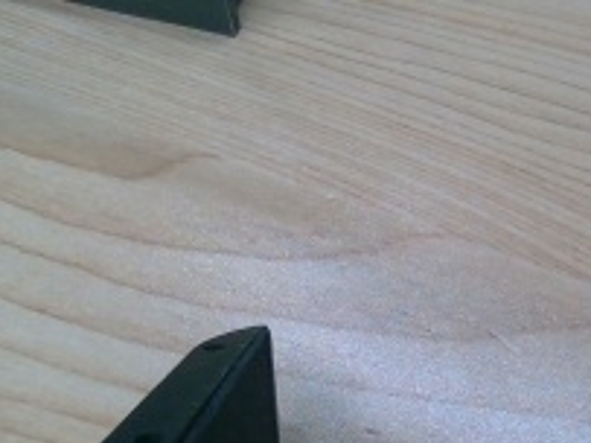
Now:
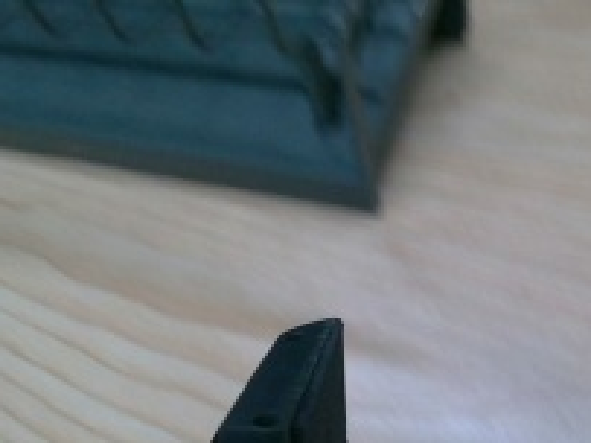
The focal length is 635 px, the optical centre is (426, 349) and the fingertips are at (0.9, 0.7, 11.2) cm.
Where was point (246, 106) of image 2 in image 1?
out of view
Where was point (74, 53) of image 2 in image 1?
out of view
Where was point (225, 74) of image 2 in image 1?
out of view
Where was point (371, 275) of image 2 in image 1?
[224, 102]
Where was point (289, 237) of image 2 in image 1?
[120, 54]
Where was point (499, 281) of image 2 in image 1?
[379, 114]
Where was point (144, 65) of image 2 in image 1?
out of view
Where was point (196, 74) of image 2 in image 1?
out of view
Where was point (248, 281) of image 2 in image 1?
[63, 100]
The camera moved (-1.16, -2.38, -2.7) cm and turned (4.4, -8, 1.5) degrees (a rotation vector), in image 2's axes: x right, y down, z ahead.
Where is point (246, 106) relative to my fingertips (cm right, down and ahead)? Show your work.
Match in image 1: out of view, so can't triangulate
Depth ≈ 19.9 cm
Right of the camera = (x − centre x) × depth / focal length = (246 − 426) × 19.9 / 635 = -5.6 cm
Down from the camera = (y − centre y) × depth / focal length = (106 − 349) × 19.9 / 635 = -7.6 cm
Offset = (right, down, depth) − fingertips = (-5.6, -7.6, 19.9) − (0.9, 0.7, 11.2) = (-6.5, -8.3, 8.7) cm
Between the fingers? no
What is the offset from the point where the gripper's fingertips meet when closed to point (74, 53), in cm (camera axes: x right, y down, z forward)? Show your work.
Match in image 1: out of view, so can't triangulate
Depth ≈ 21.8 cm
Right of the camera = (x − centre x) × depth / focal length = (74 − 426) × 21.8 / 635 = -12.1 cm
Down from the camera = (y − centre y) × depth / focal length = (53 − 349) × 21.8 / 635 = -10.2 cm
Offset = (right, down, depth) − fingertips = (-12.1, -10.2, 21.8) − (0.9, 0.7, 11.2) = (-13.0, -10.9, 10.6) cm
Between the fingers? no
